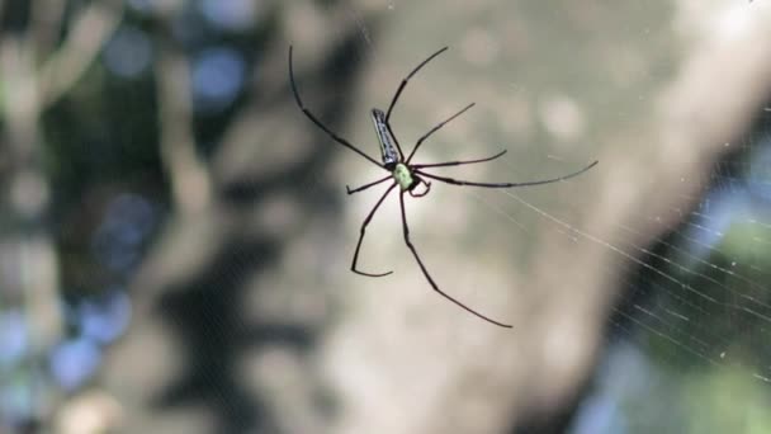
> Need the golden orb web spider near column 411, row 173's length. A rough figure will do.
around 6 inches
